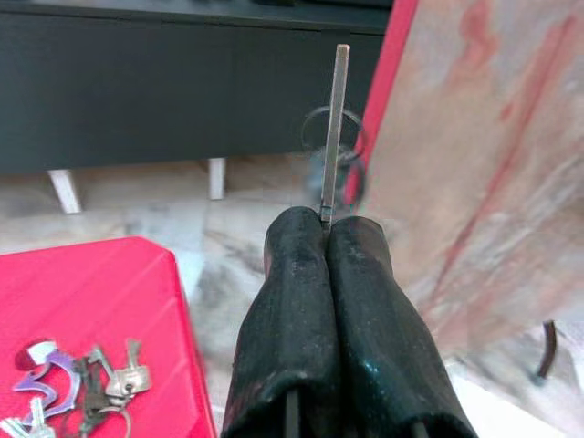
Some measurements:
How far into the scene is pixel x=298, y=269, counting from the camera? 68 millimeters
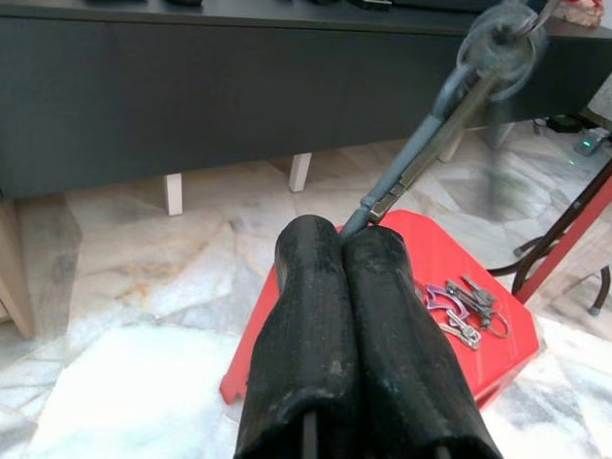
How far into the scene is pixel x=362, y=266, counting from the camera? 78 millimeters
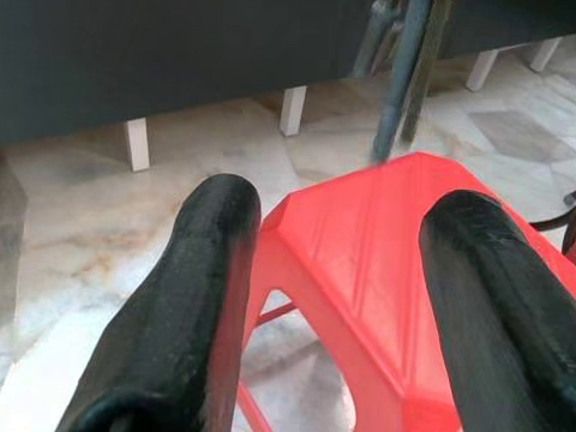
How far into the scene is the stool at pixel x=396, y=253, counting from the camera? 463 millimeters
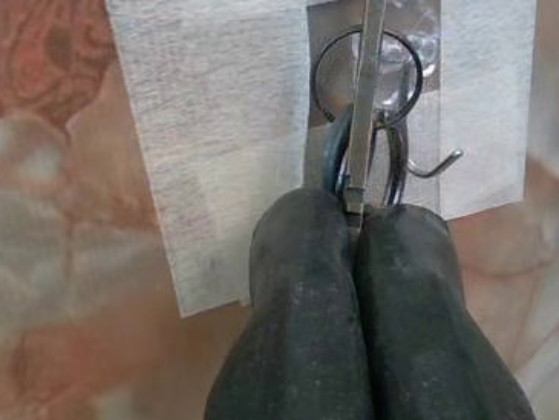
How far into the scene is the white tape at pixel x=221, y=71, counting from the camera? 115 millimeters
